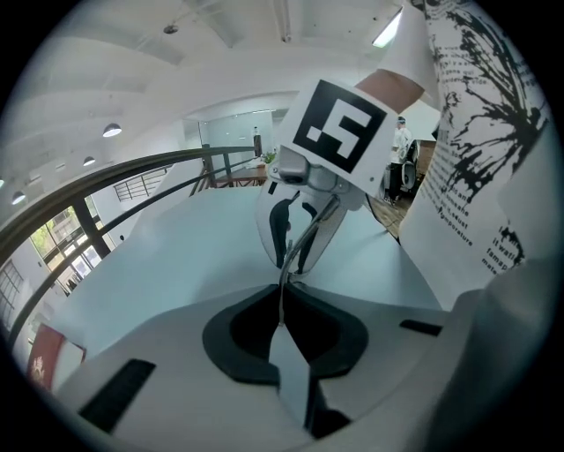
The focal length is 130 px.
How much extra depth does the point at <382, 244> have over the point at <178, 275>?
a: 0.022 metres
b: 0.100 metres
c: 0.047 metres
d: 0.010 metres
c

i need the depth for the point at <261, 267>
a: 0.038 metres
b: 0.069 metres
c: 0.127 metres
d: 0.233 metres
d

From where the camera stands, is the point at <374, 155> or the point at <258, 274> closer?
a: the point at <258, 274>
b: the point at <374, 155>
b

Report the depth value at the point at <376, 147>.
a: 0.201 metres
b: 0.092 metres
b

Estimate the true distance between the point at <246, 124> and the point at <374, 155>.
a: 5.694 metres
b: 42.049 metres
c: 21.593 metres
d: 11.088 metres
a

